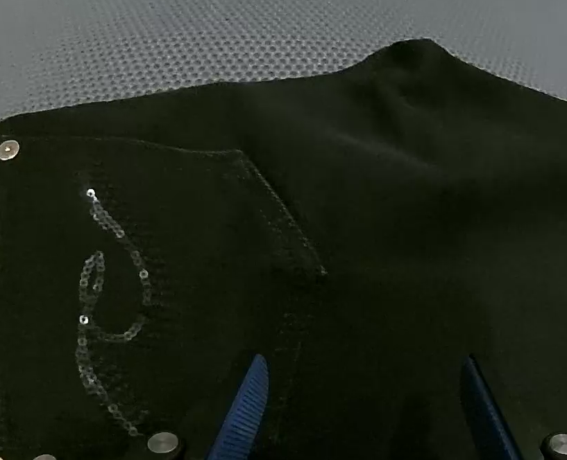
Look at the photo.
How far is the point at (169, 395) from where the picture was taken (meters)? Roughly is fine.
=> 0.13 meters
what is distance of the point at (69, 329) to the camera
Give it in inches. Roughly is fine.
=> 5 inches
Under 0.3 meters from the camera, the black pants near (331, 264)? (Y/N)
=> Y
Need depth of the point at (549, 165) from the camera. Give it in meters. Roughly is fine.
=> 0.19 meters
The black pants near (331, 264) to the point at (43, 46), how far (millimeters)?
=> 223 millimeters
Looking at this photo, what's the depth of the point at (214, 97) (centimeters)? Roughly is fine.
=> 18 centimeters
